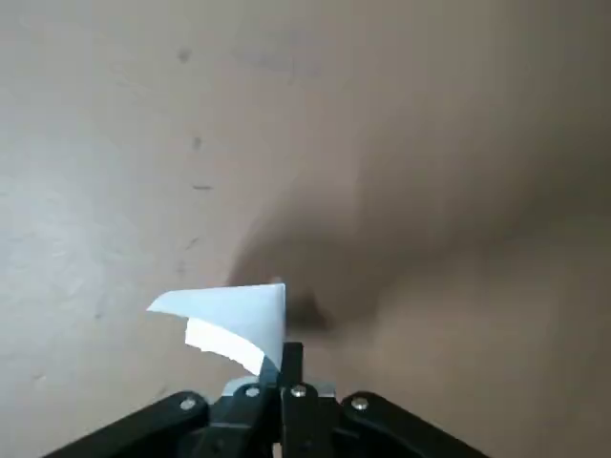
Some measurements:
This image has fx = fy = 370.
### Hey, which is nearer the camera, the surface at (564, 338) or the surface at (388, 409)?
the surface at (388, 409)

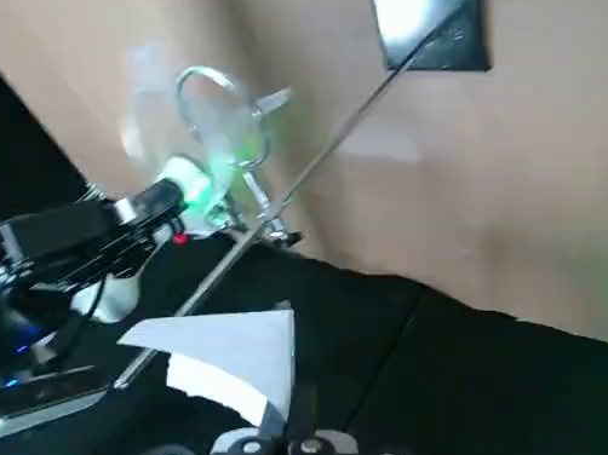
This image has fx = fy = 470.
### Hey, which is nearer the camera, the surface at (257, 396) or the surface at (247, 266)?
the surface at (257, 396)

